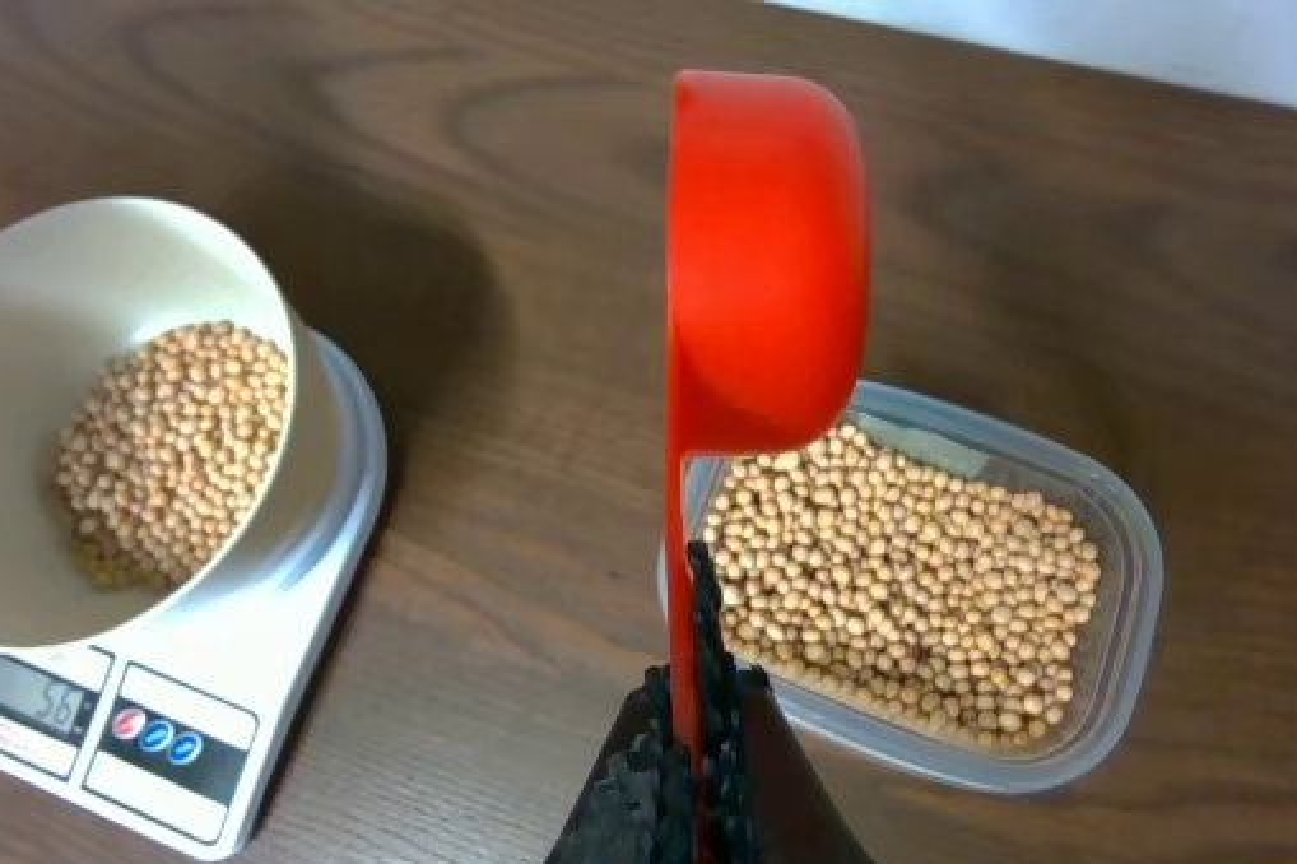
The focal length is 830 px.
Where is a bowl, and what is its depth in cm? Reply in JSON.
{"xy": [113, 268], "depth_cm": 33.4}
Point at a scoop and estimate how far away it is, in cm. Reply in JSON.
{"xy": [765, 200], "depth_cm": 10.8}
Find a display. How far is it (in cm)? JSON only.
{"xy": [11, 686], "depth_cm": 35.4}
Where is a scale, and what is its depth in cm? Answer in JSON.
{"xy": [136, 722], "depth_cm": 34.3}
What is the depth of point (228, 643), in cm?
34.3
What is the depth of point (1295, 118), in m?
0.384
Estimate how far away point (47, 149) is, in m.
0.449
